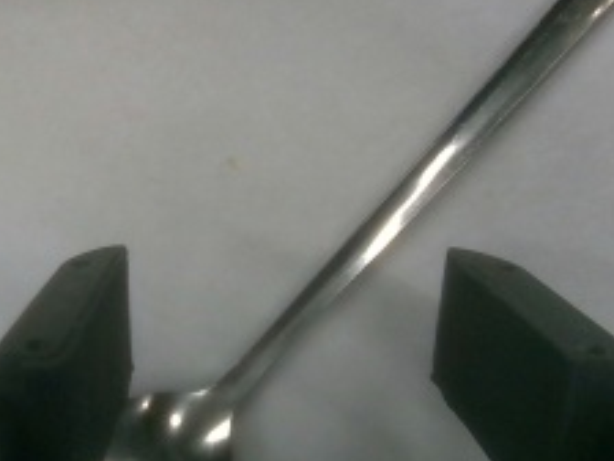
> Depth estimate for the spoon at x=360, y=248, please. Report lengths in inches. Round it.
5 inches.
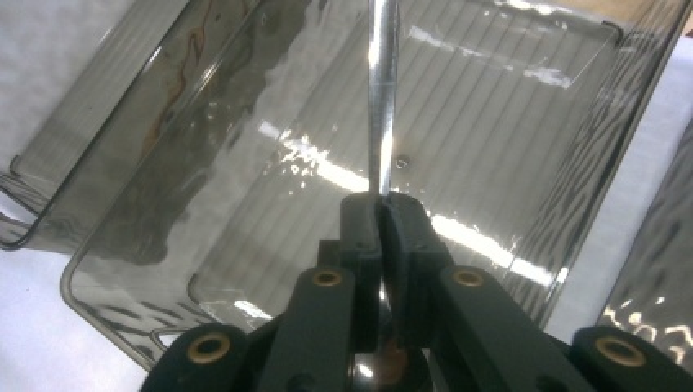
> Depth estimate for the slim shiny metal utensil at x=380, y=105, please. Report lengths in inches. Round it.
3 inches.
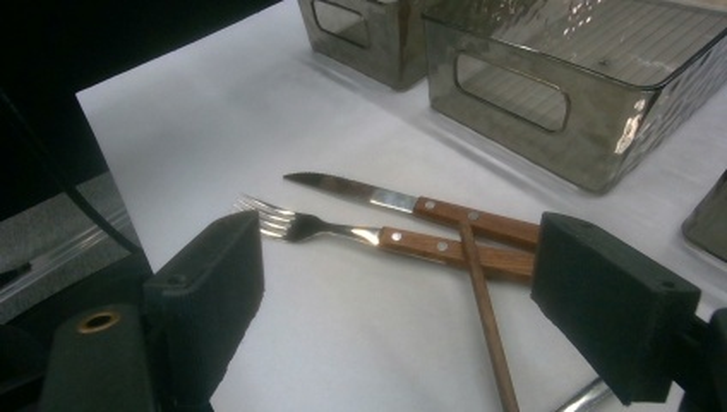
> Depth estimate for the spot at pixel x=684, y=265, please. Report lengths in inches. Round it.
7 inches.
